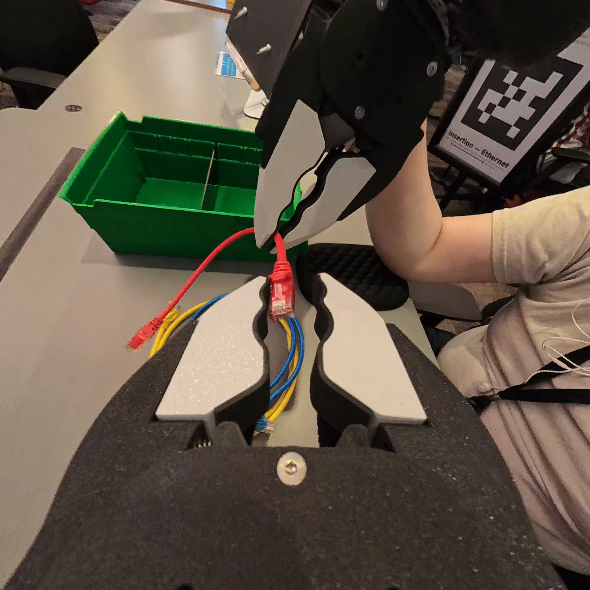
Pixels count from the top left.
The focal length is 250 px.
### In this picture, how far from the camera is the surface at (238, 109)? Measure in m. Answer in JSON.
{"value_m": 0.738}

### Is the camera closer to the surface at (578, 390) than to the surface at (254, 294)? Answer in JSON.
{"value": false}

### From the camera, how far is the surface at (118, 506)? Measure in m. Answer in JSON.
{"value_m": 0.044}

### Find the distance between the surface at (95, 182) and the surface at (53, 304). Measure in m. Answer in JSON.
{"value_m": 0.164}

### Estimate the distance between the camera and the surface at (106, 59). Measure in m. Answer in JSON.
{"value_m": 0.759}

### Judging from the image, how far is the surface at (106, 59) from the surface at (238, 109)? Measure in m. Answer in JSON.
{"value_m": 0.445}

